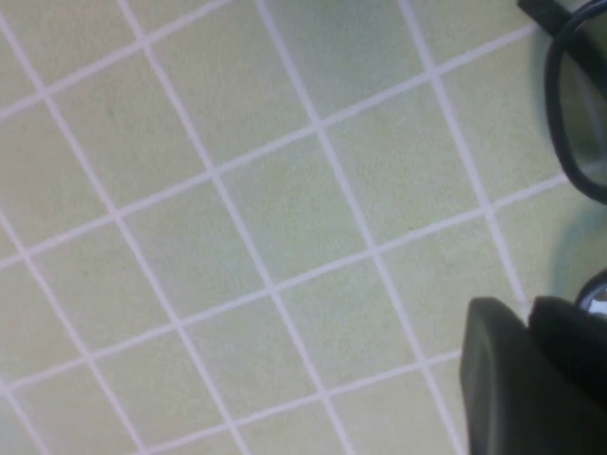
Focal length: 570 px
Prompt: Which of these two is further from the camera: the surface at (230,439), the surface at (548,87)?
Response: The surface at (230,439)

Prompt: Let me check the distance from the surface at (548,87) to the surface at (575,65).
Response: ~11 mm

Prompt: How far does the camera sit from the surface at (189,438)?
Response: ~241 mm

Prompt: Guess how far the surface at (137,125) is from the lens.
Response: ~205 mm

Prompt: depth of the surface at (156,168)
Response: ~208 mm

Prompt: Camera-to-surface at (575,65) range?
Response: ~184 mm

